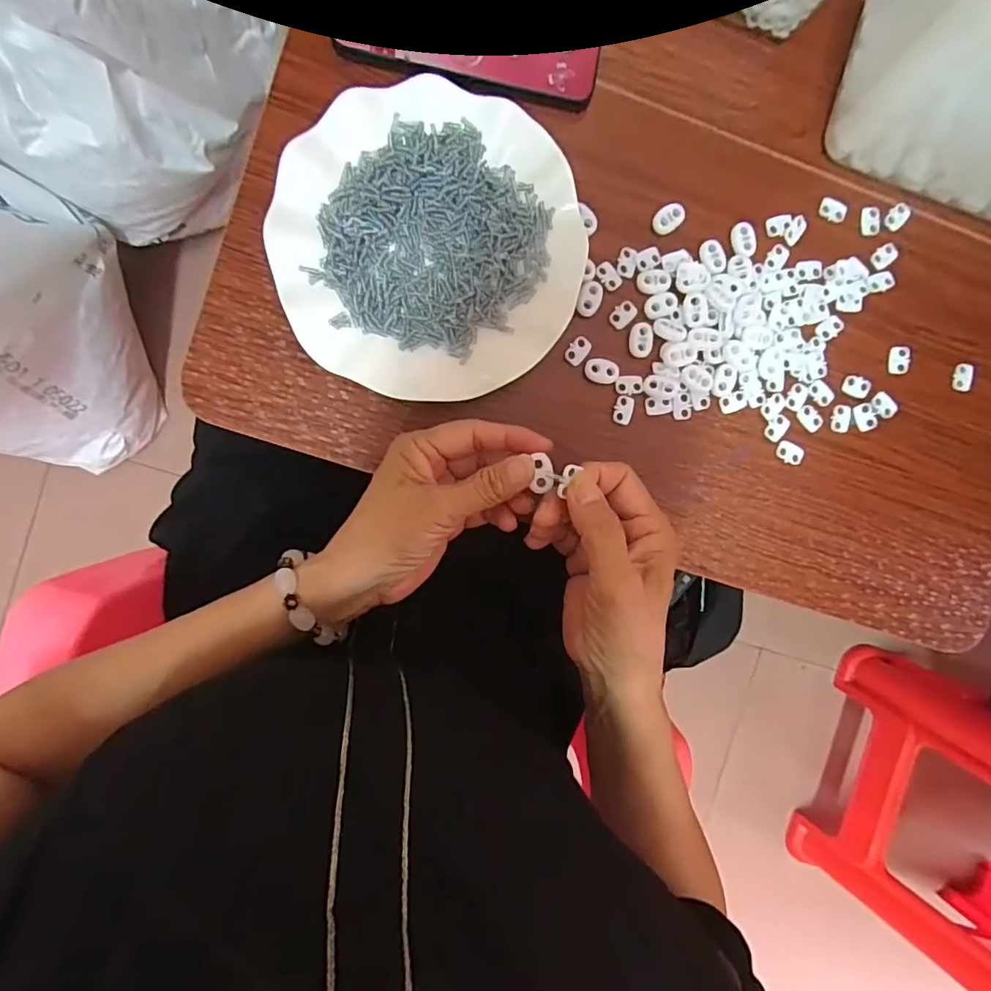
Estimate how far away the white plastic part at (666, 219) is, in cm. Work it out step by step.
Opposite edges: (654, 232), (682, 205)
Real size ~ 2.6 cm
Apparent size = sqrt((682 - 654)**2 + (232 - 205)**2) = 39 px
Focal length ~ 530 px
Depth = focal length * real size / apparent size = 530 * 2.6 / 39 = 35.3 cm
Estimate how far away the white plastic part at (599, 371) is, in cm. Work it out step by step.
Opposite edges: (583, 371), (619, 371)
Real size ~ 2.4 cm
Apparent size = 619 - 583 = 36 px
Depth = focal length * real size / apparent size = 530 * 2.4 / 36 = 35.3 cm
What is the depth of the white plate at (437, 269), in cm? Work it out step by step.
Opposite edges: (261, 234), (587, 234)
Real size ~ 20.2 cm
Apparent size = 587 - 261 = 326 px
Depth = focal length * real size / apparent size = 530 * 20.2 / 326 = 32.8 cm
